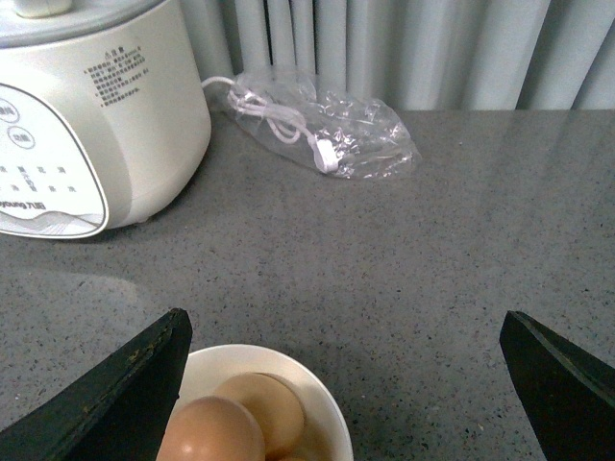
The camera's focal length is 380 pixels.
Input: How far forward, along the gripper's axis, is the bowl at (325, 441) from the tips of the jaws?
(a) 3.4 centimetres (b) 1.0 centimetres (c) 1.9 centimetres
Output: a
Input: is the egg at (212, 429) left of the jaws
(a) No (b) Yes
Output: b
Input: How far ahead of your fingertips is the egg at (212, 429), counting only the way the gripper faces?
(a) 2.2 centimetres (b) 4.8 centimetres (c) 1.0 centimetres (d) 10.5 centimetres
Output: c
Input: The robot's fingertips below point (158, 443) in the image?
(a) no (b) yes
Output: a
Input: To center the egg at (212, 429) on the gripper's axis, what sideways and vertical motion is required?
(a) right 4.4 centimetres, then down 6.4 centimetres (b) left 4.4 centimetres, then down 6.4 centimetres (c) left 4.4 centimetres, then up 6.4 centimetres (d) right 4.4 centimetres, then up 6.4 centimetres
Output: b
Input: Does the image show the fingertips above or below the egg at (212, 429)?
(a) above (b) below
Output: a
